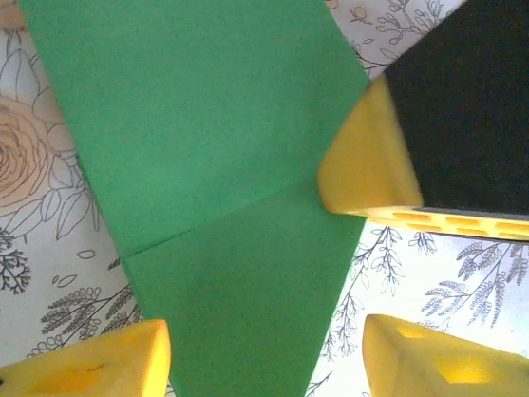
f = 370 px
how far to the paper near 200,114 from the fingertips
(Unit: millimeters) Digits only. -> 83
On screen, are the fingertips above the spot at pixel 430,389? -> yes
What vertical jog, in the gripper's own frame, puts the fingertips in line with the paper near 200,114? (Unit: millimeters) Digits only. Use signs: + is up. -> 40
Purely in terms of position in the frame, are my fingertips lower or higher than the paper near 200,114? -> lower
